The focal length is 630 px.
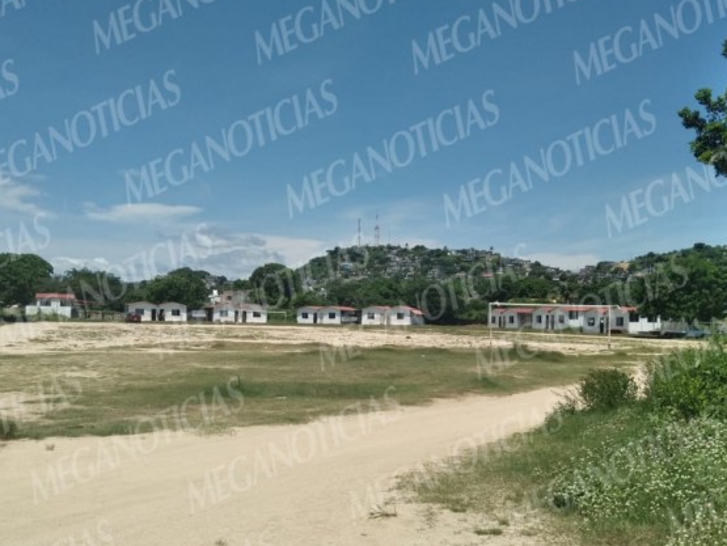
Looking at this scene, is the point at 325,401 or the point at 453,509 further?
the point at 325,401

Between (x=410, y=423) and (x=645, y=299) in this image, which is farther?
(x=645, y=299)

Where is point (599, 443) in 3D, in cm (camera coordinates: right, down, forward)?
(398, 288, 1039)

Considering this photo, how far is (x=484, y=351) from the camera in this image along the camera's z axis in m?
38.9

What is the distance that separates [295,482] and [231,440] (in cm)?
347

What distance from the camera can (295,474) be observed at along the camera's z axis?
10154mm

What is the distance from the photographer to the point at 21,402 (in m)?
17.0

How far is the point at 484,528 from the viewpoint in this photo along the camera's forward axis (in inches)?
290

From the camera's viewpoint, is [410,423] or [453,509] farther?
[410,423]

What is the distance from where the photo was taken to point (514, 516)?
25.6 feet

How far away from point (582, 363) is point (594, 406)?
20.0 m

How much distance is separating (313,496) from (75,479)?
149 inches

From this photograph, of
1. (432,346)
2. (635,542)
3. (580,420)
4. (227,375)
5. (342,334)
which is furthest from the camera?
(342,334)

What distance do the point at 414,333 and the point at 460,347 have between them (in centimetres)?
2375

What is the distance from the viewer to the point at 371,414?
16.3 metres

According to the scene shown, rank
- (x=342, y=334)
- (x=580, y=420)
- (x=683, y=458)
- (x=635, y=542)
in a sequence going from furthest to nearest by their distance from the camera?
(x=342, y=334), (x=580, y=420), (x=683, y=458), (x=635, y=542)

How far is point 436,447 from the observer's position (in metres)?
12.3

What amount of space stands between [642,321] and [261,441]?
73715 mm

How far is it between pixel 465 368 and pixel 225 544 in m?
22.0

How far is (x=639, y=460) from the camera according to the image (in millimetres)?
8435

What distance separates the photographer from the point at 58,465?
10.4 metres

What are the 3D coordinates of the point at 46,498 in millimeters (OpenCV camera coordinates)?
(-4391, 3134, 8643)

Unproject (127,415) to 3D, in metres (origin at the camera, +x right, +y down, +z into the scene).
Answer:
(-5.73, 3.50, 15.27)
